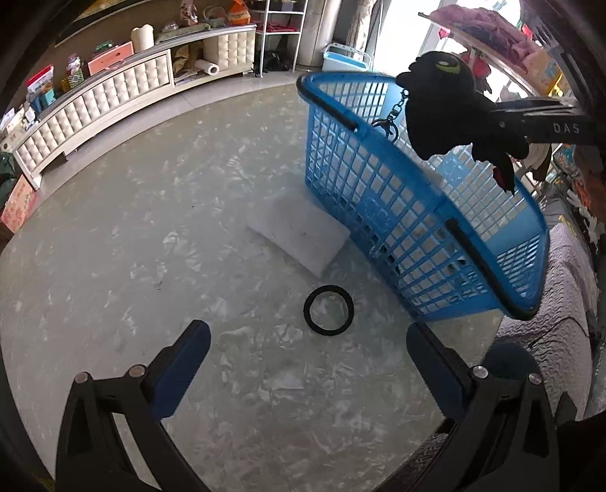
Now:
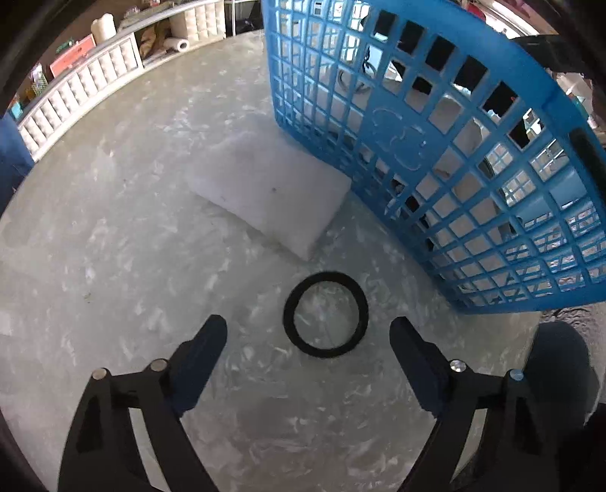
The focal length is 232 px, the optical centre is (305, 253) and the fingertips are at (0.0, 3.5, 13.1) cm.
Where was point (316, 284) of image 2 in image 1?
[324, 292]
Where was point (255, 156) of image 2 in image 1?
[292, 210]
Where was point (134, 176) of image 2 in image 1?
[200, 205]
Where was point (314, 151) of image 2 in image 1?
[329, 209]
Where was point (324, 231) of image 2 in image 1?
[331, 261]
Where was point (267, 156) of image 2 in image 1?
[300, 212]
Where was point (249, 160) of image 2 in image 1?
[289, 212]
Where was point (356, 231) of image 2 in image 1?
[351, 263]
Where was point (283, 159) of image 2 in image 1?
[310, 215]
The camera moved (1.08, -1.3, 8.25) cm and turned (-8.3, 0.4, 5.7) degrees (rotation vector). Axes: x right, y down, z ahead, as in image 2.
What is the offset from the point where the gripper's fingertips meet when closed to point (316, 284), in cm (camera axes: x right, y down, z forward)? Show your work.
In image 1: (324, 292)
Lens distortion: small
Without the rotation = (324, 292) rotated by (8.3, -0.4, -5.7) degrees = (324, 256)
Parallax in y = 256 - 284 = -28 px
Pixels from centre = 256 - 253 = 3 px
Depth = (focal length × move down - pixels from centre × move ahead) / parallax = (232 × (-1.3) - 3 × 8.25) / (-28) = (-301.6 - 24.75) / (-28) = -326.35 / (-28) = 11.7 cm
Right of the camera = (x - centre x) × depth / focal length = (316 - 305) × 11.7 / 232 = 0.6 cm
Down from the camera = (y - centre y) × depth / focal length = (284 - 253) × 11.7 / 232 = 1.6 cm
From the fingertips = (right, down, depth) - fingertips = (0.6, 1.6, 11.7) - (0.0, 3.5, 13.1) = (0.6, -1.9, -1.4) cm
Is that point where the fingertips would close? no
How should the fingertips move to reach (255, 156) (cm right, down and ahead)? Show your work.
In image 1: (292, 210)
Lens distortion: too large to triangulate
Estimated depth ≈ 13.8 cm
Right of the camera ≈ -3.3 cm
Down from the camera ≈ -6.3 cm
From the fingertips = (right, down, depth) - fingertips = (-3.3, -6.3, 13.8) - (0.0, 3.5, 13.1) = (-3.3, -9.8, 0.7) cm
Is that point where the fingertips would close? no
